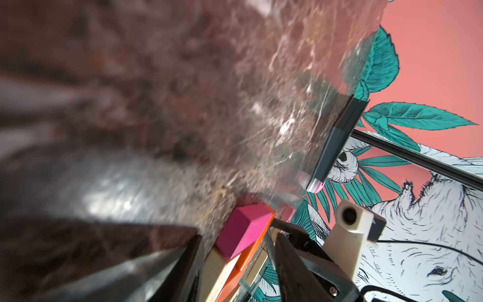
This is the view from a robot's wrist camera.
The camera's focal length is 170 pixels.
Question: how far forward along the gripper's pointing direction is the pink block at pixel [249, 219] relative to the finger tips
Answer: Roughly 18 mm.

